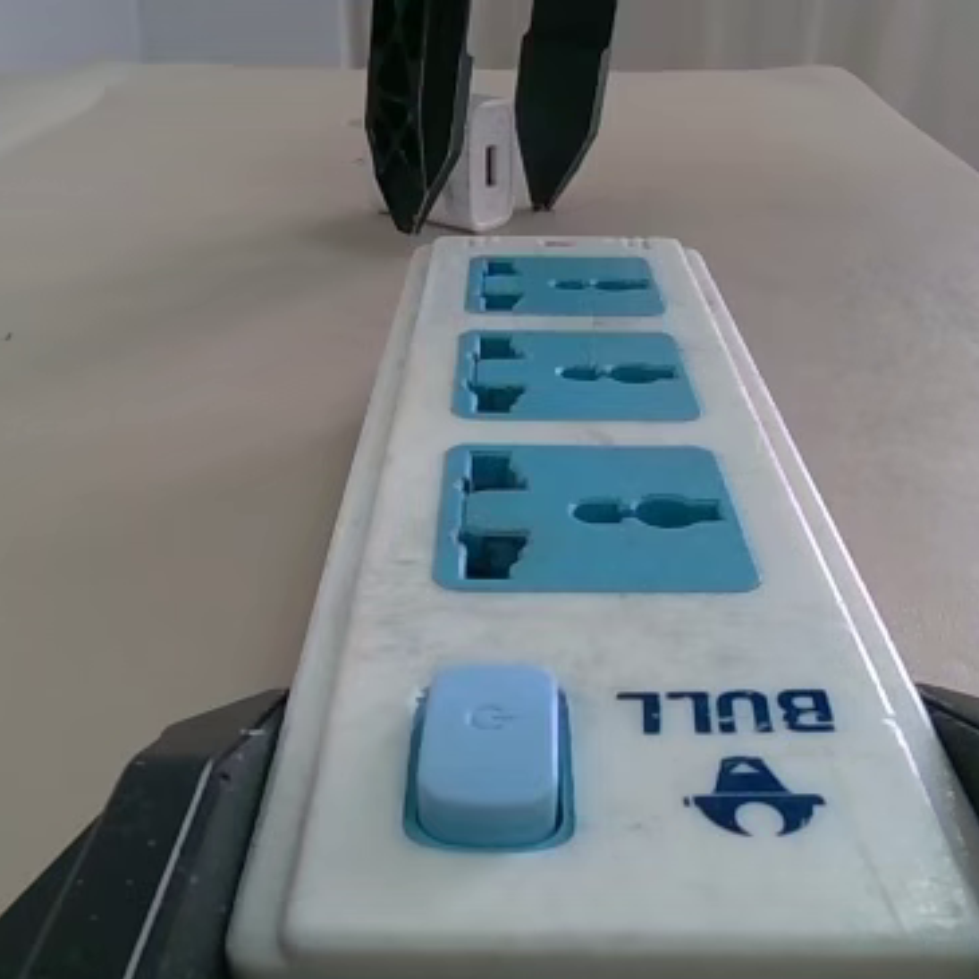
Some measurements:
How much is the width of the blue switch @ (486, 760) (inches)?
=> approx. 0.5 in
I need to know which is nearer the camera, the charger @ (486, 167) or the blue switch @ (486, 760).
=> the blue switch
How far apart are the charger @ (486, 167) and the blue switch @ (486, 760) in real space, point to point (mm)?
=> approx. 281 mm
